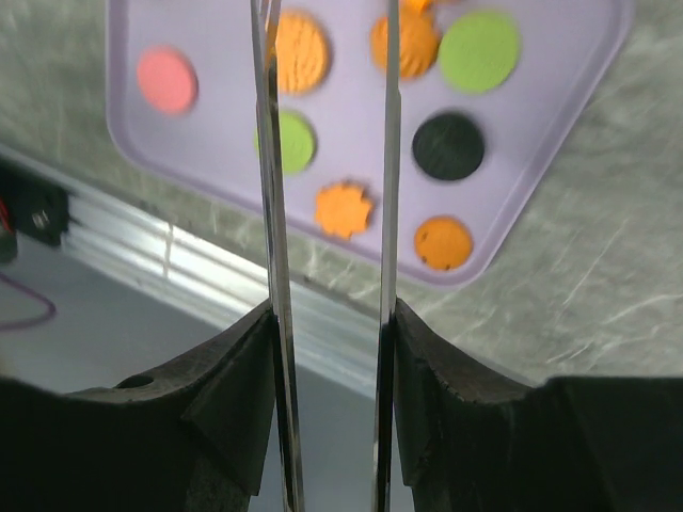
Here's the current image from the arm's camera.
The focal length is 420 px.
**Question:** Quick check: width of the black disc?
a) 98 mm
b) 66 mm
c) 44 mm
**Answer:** c) 44 mm

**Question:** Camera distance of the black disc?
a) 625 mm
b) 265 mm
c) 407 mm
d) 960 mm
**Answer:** b) 265 mm

